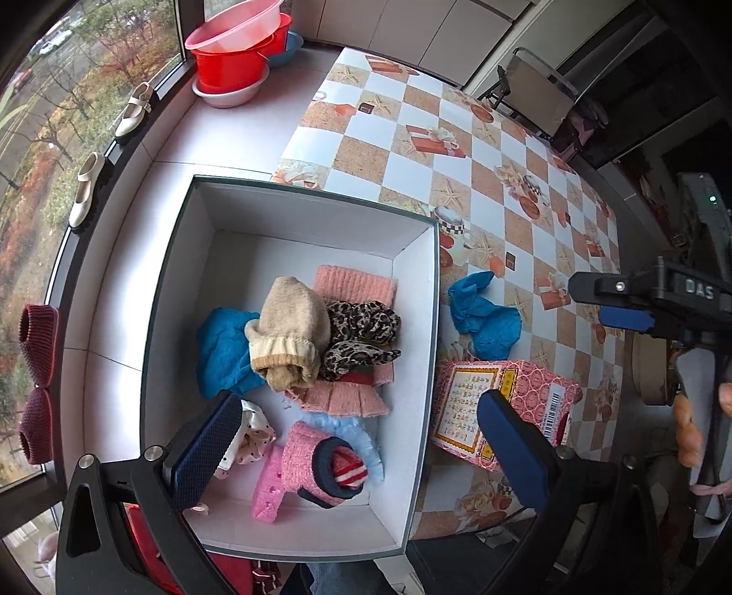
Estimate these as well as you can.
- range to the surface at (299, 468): 18.6 centimeters
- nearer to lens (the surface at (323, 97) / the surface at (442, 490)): the surface at (442, 490)
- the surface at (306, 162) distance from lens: 29.7 centimeters
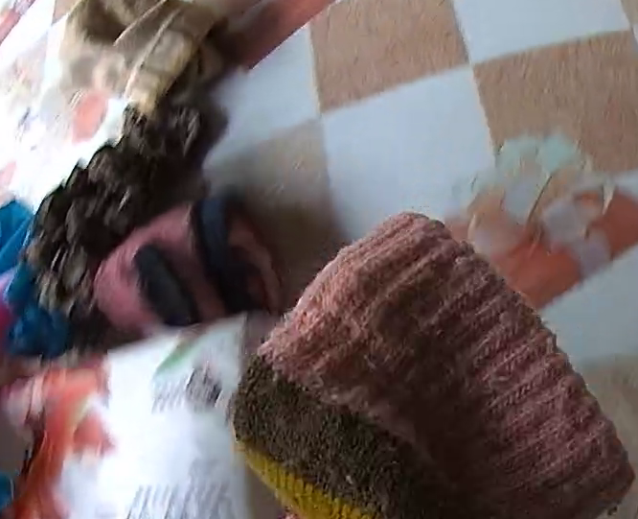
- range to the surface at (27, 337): 26.0 centimeters
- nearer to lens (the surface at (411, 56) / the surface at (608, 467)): the surface at (608, 467)
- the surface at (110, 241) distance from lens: 21.9 centimeters
